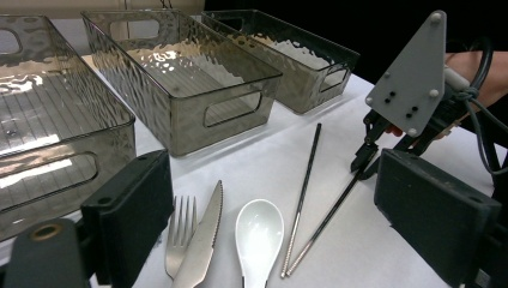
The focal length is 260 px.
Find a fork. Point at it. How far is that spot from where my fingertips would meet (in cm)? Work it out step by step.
Where the fingertips would meet: at (276, 161), depth ≈ 11.4 cm
Fork: at (180, 231), depth ≈ 22.2 cm
Forward = object depth − fingertip depth = 22.2 − 11.4 = 10.8 cm
Right of the fingertips ≈ -7.3 cm
Down from the fingertips ≈ 6.6 cm
Total distance = √(forward² + right² + down²) = √(10.8² + (-7.3)² + 6.6²) = 14.6 cm
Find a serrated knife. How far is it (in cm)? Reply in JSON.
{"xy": [191, 274], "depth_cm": 19.3}
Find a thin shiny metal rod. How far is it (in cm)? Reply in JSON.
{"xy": [318, 129], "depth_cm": 37.7}
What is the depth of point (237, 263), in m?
0.212
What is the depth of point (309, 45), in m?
0.511
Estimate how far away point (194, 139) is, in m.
0.284
